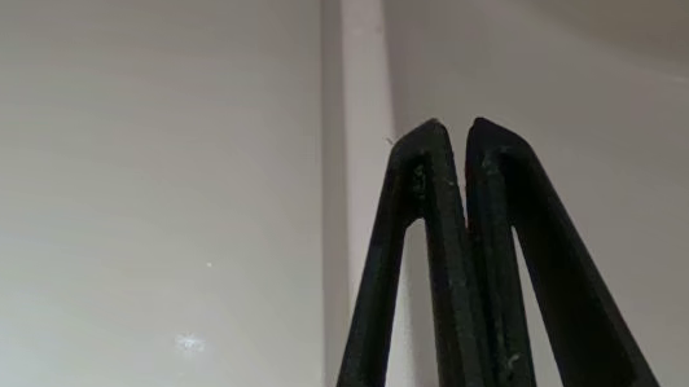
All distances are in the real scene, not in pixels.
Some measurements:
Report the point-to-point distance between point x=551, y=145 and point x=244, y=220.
Looks like 18.1cm.
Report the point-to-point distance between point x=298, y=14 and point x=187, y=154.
Looks like 10.4cm.
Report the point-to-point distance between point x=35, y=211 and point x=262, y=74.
Looks like 11.4cm.
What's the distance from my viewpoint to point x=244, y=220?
Somewhere near 32.0cm.
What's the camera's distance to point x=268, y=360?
Looks like 28.0cm.
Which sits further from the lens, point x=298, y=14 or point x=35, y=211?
The farther one is point x=298, y=14.
